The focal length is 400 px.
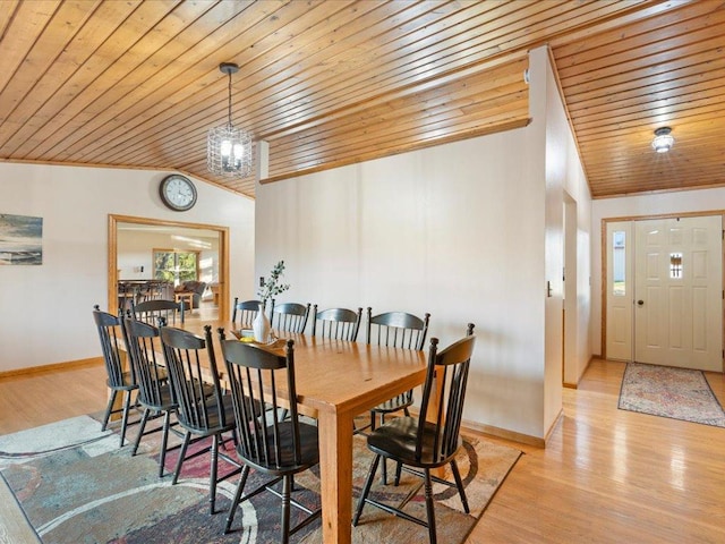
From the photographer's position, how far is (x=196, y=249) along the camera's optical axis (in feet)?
43.9

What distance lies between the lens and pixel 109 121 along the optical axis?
12.5 ft

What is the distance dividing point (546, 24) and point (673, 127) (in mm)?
2090

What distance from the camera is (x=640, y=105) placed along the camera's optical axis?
132 inches

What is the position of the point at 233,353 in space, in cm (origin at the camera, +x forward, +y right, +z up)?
(173, -56, -35)

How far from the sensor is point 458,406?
6.17ft

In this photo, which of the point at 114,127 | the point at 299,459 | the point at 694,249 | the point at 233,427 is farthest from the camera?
the point at 694,249

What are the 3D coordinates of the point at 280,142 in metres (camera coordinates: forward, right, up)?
(4.81, -0.99, 1.56)

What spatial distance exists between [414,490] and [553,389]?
1.63 m

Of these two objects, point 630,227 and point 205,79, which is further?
point 630,227

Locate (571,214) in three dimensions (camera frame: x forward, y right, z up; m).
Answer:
(4.10, 2.15, 0.59)

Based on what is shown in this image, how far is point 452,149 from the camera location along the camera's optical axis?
10.6 ft

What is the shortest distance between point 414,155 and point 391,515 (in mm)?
2661

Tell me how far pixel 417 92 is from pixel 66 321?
16.5ft

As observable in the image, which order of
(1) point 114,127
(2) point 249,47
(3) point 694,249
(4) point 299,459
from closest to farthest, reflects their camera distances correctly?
(4) point 299,459, (2) point 249,47, (1) point 114,127, (3) point 694,249

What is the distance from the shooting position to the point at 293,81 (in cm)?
318

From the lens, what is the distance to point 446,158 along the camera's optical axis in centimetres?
325

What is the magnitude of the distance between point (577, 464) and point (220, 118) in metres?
4.14

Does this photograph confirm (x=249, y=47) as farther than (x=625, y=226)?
No

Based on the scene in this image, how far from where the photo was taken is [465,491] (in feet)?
7.30

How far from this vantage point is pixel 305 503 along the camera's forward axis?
7.01 ft

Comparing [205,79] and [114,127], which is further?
[114,127]

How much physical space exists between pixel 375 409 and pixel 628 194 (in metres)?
4.89
